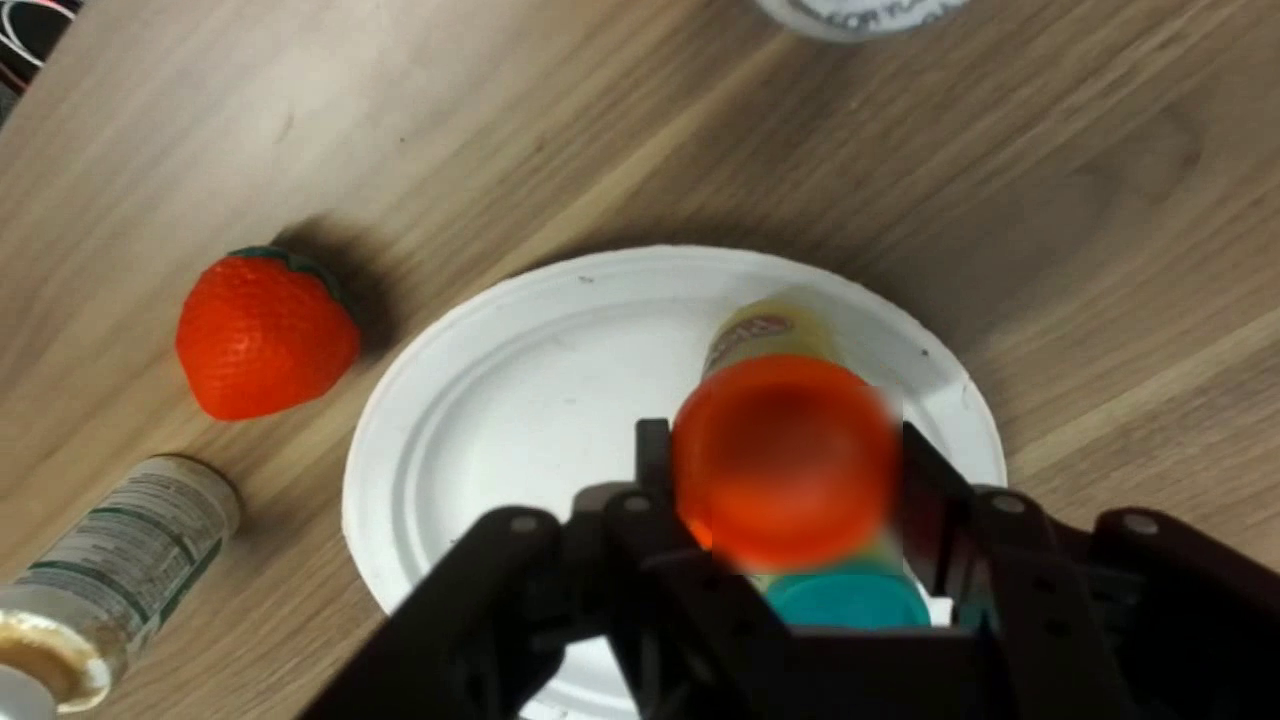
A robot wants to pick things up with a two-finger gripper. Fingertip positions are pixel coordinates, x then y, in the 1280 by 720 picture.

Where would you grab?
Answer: [[194, 225], [377, 391]]

